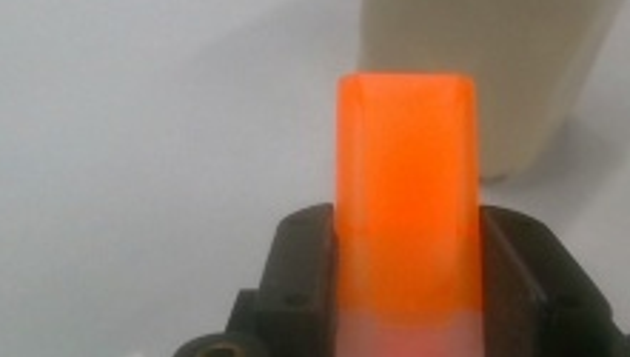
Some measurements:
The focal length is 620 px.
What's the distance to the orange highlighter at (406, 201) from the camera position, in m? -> 0.085
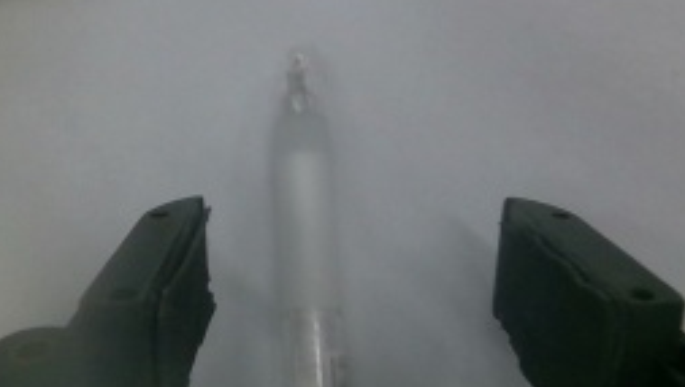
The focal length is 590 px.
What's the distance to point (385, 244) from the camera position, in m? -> 0.120
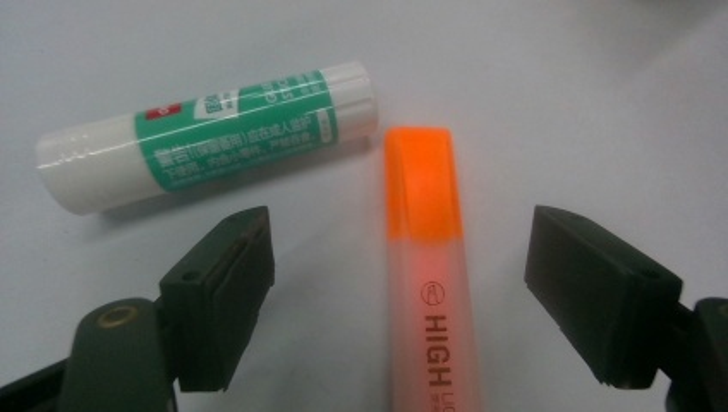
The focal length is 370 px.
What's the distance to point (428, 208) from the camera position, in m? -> 0.119
